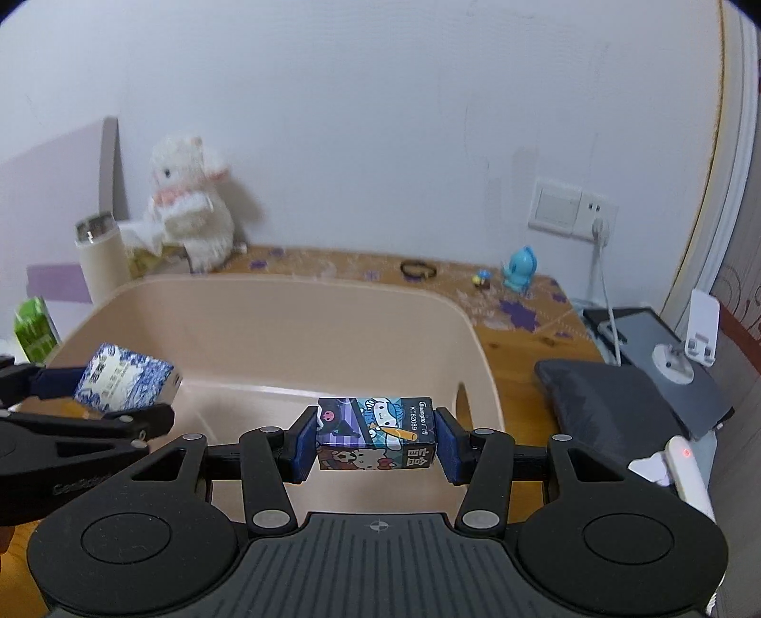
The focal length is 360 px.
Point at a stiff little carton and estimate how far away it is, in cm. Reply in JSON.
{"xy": [360, 432], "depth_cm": 12.6}
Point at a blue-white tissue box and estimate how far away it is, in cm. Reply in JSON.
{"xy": [120, 378], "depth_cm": 16.8}
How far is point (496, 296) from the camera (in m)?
0.523
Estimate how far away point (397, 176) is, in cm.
53.7
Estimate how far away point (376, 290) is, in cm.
27.4
